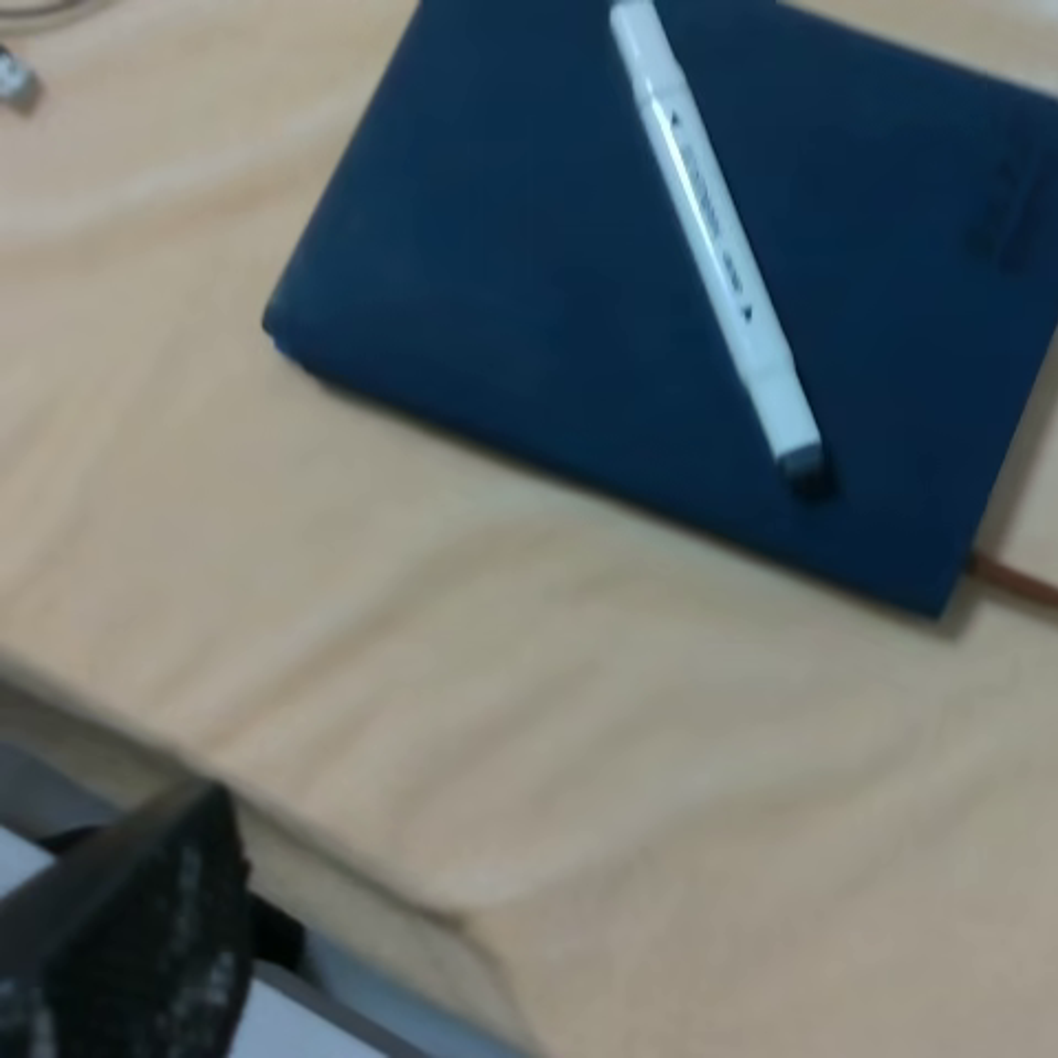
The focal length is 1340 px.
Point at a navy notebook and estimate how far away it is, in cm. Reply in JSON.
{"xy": [492, 281], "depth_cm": 38.3}
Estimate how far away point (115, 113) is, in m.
0.411
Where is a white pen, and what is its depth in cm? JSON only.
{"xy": [668, 111], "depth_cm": 37.2}
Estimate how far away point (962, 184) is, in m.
0.381
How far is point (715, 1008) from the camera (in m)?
0.355
